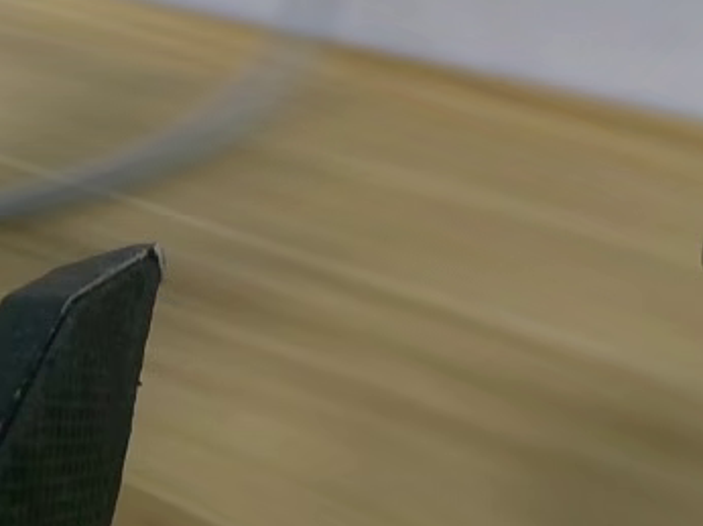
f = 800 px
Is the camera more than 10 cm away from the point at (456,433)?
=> Yes.
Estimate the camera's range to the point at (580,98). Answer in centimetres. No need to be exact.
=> 26
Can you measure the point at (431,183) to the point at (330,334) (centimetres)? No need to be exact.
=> 6
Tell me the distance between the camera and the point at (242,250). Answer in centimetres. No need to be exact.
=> 23
